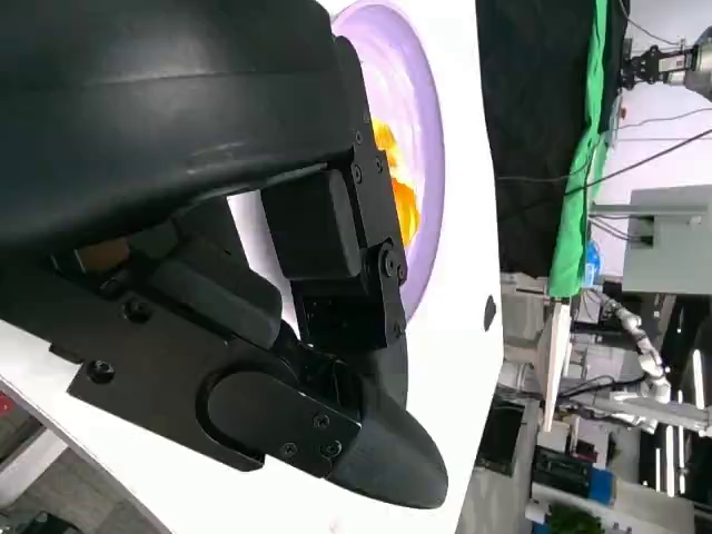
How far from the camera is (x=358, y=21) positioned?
0.770 feet

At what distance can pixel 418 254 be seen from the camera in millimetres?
330

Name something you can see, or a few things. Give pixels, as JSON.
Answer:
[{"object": "plate", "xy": [428, 167]}]
